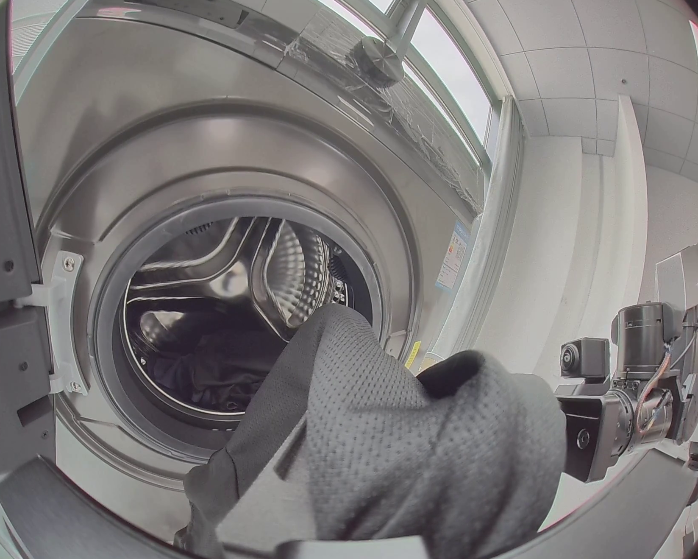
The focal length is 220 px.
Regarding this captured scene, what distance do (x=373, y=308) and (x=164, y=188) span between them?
241mm

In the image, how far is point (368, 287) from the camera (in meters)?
0.25

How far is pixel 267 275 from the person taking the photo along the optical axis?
1.554 ft

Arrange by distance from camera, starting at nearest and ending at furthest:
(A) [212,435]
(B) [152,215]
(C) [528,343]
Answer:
1. (B) [152,215]
2. (A) [212,435]
3. (C) [528,343]

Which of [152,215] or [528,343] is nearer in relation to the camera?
[152,215]

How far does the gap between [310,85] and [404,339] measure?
33.1 cm

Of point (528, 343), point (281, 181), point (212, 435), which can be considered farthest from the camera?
point (528, 343)

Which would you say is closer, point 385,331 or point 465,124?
point 385,331

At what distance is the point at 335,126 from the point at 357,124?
2.3 centimetres

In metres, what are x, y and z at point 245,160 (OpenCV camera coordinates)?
(-0.079, -0.093, 0.147)

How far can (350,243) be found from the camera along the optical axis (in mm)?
222

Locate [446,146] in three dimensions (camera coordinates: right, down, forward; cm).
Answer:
(13.1, -17.8, 25.6)

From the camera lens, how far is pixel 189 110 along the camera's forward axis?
109 millimetres

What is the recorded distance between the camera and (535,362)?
5.530 feet

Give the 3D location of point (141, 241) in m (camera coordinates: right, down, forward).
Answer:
(-0.146, -0.028, 0.117)

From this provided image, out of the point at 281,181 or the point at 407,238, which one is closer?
the point at 281,181

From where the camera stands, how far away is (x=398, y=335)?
315mm

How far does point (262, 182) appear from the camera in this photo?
0.523 feet

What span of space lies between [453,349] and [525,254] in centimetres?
132.0

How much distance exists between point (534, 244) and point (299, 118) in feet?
8.70

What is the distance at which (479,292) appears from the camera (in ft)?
5.71

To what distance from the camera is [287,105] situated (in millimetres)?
146
